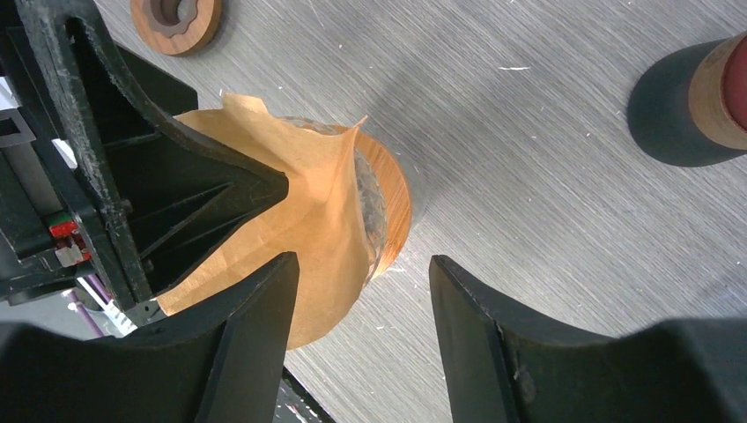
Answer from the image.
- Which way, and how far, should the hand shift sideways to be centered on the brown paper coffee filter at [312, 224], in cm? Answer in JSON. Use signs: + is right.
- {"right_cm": -2.5}
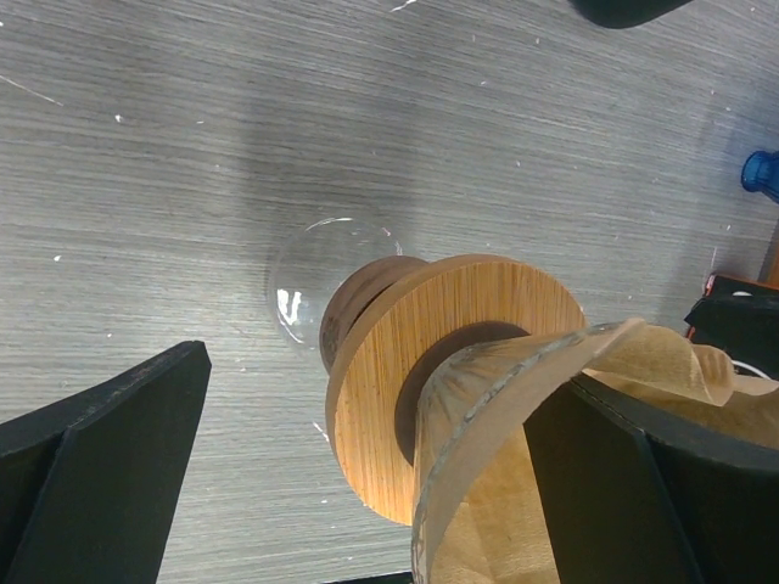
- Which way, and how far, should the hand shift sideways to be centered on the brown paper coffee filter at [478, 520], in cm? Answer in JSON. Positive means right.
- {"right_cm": 3.5}
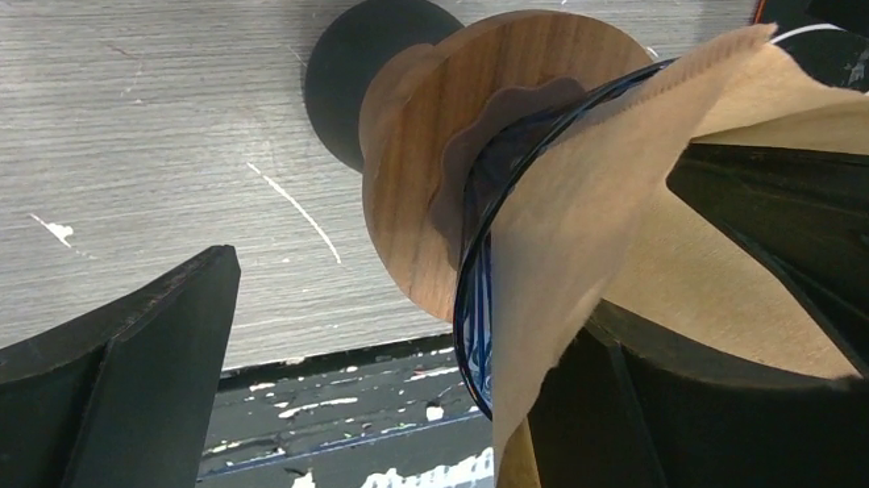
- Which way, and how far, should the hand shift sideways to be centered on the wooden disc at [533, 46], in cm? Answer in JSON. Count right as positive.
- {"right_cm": 4.4}
